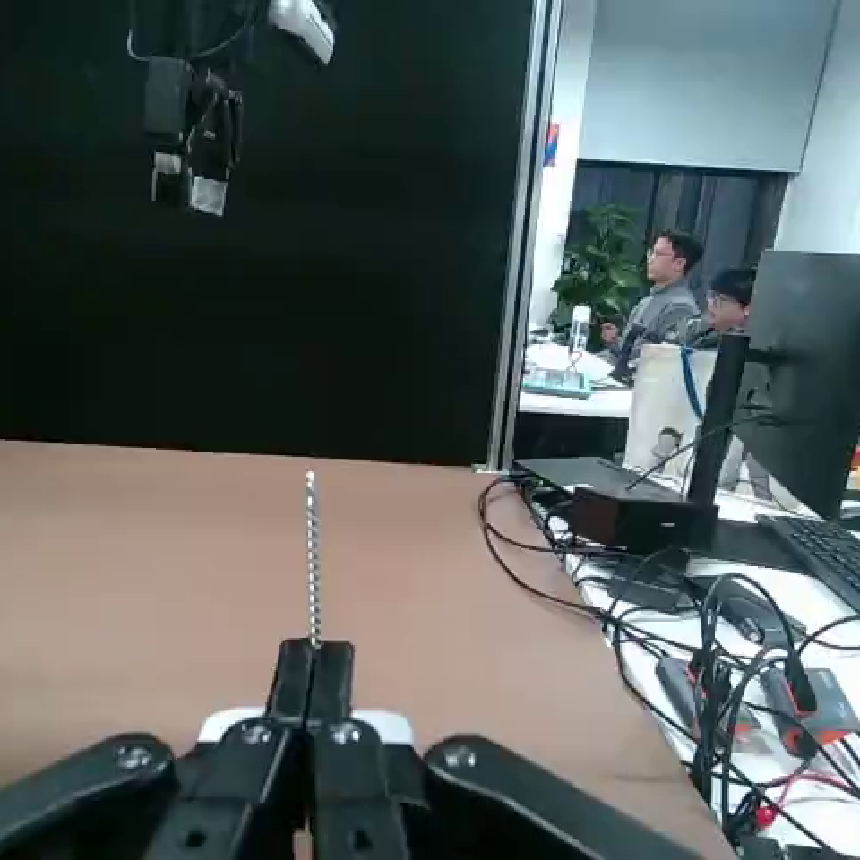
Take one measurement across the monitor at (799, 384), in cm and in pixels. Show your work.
Real size ~ 30.1 cm
Edge pixels: (775, 476), (835, 255)
Apparent size = sqrt((835 - 775)**2 + (476 - 255)**2) = 229 px
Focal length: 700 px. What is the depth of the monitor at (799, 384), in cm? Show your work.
Depth = focal length * real size / apparent size = 700 * 30.1 / 229 = 92.0 cm
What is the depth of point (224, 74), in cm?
54.4
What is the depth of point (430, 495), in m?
1.214
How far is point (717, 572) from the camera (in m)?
0.975
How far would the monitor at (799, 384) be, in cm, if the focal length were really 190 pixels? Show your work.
Depth = focal length * real size / apparent size = 190 * 30.1 / 229 = 25.0 cm
